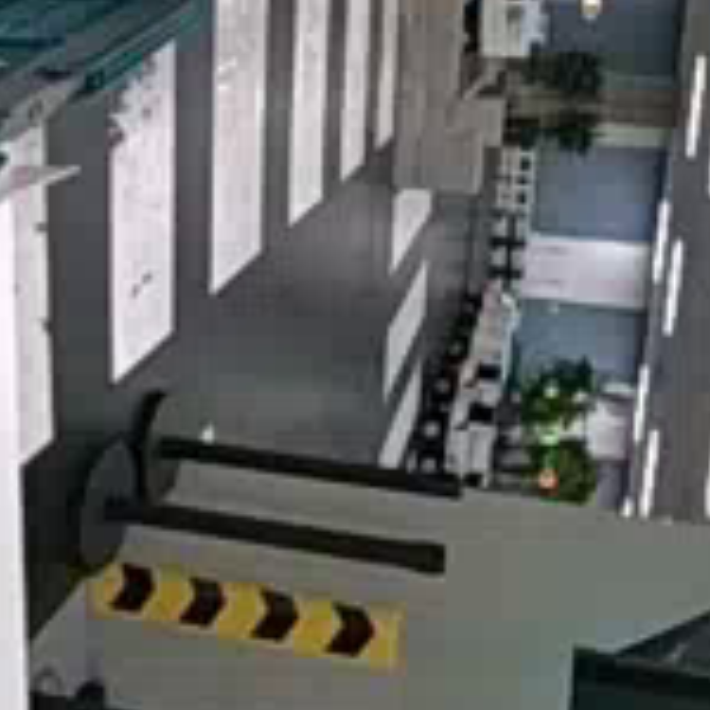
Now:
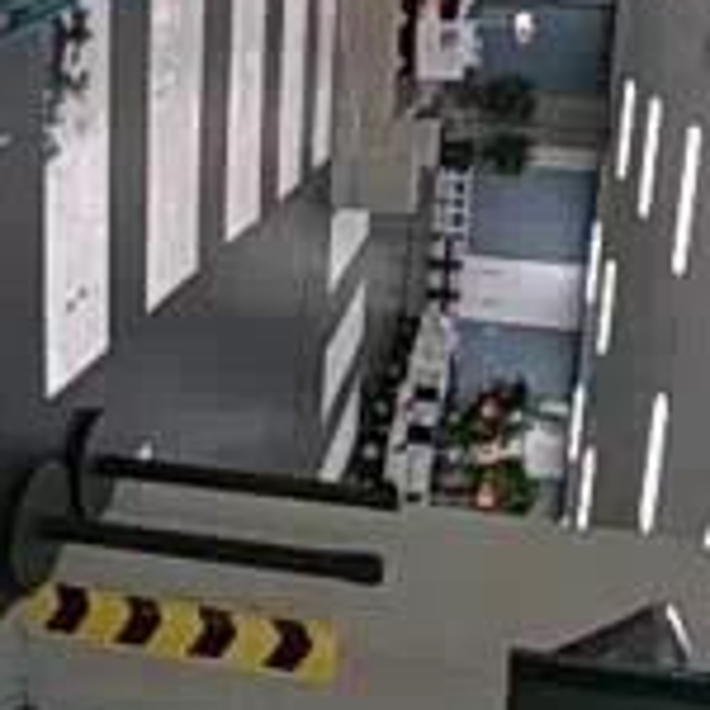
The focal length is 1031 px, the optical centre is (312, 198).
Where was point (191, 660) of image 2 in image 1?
[254, 642]
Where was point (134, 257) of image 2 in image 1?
[199, 240]
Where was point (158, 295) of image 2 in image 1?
[222, 278]
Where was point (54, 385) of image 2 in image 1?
[121, 367]
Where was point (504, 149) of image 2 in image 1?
[570, 125]
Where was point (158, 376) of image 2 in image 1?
[222, 358]
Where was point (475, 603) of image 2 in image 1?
[538, 594]
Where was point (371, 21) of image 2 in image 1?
out of view
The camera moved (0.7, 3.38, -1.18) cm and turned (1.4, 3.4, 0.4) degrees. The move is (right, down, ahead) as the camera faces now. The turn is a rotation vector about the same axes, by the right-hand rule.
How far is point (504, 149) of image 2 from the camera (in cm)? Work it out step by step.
In image 1: (570, 125)
Lens distortion: small
Corrected for the turn = (570, 125) rotated by (-1.4, -3.4, -0.4) degrees = (505, 150)
Parallax in x = 505 - 504 = 1 px, too small to triangulate
Estimated depth ≈ 1257.0 cm
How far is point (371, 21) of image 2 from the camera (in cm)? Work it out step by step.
In image 1: out of view, so can't triangulate
Estimated depth ≈ 706.4 cm
